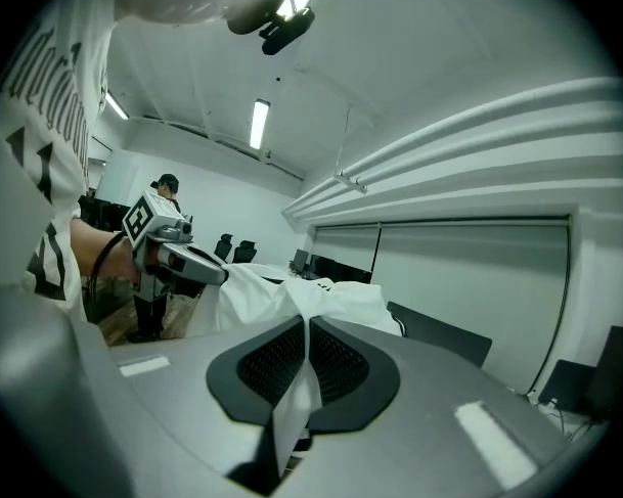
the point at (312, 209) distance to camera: 2.87 m
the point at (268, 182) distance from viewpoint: 3.52 m
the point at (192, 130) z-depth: 2.53 m
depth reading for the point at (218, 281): 0.18 m
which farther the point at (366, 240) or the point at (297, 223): the point at (297, 223)
